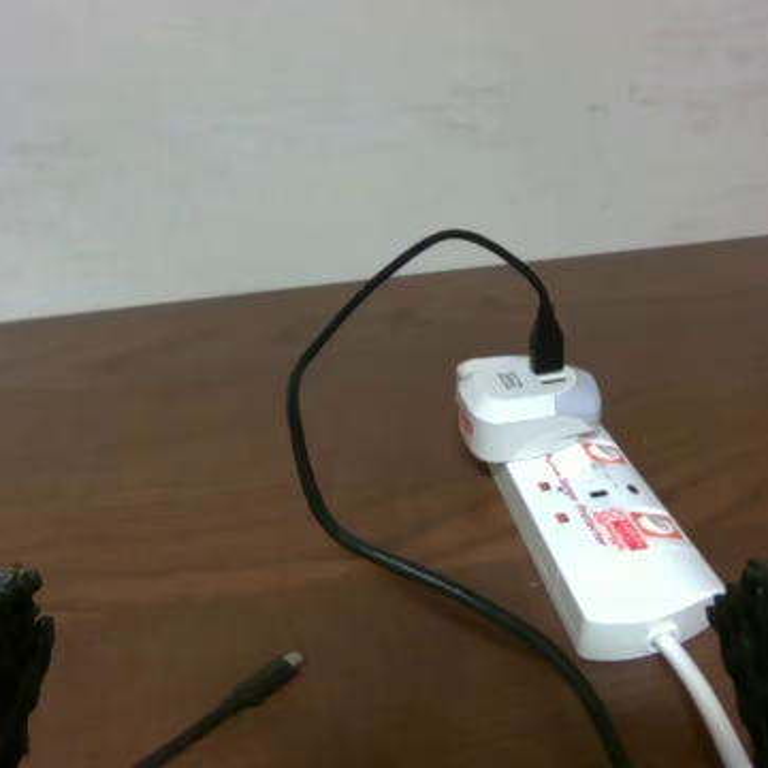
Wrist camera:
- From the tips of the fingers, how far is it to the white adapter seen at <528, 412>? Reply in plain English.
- 10.2 inches.
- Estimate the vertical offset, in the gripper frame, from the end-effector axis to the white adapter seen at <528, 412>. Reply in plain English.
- It's 3.3 inches down.
